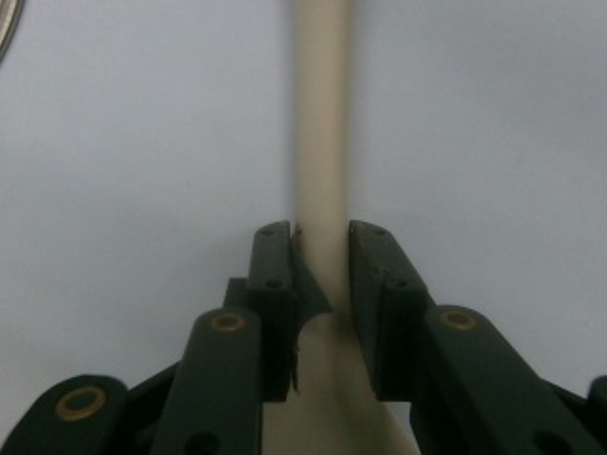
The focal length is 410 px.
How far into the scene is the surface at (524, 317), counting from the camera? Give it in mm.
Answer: 119mm
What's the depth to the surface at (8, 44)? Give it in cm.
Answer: 11.4cm
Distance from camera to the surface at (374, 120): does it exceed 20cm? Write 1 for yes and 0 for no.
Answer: 0
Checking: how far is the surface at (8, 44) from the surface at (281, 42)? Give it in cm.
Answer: 7.9cm
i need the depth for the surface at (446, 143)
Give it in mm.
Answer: 118mm
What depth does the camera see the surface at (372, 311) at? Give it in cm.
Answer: 7.9cm
